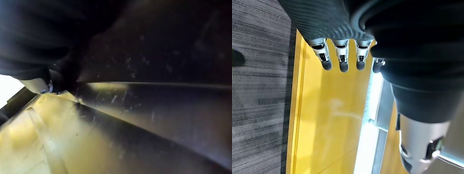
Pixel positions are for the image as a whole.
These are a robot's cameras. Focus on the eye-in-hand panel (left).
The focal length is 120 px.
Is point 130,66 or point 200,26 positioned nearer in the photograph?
point 200,26

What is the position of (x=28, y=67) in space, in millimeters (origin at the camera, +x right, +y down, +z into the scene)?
(-53, -12, 71)

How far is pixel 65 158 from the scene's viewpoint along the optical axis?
7.4 centimetres

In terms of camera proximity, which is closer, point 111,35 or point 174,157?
point 174,157

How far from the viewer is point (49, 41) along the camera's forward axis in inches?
2.49

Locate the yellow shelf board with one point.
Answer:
[37,149]

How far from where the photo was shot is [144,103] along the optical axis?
0.068 metres

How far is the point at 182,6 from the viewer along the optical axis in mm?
54

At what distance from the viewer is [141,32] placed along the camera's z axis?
0.066 metres

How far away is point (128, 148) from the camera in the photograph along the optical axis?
0.059 meters

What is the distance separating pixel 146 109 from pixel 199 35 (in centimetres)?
4.0

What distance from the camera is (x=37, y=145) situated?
0.308 feet

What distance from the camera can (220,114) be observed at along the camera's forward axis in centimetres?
4.8

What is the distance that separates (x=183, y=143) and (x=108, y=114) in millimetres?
44

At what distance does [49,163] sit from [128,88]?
0.073 metres

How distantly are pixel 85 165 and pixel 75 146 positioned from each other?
1.6 cm

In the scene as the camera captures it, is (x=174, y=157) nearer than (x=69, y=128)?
Yes

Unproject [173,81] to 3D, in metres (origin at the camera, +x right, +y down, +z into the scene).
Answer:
(0.029, -0.003, 0.065)
